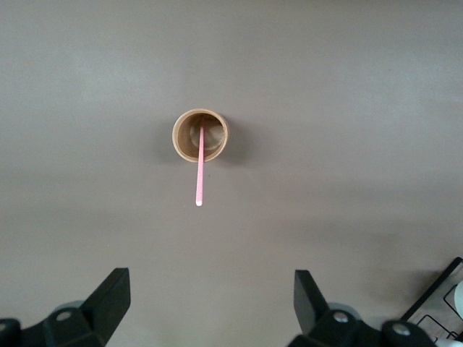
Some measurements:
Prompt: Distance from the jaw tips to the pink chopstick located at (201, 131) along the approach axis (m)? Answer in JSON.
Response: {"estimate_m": 0.334}

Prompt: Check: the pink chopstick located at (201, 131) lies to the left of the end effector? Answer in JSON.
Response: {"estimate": true}

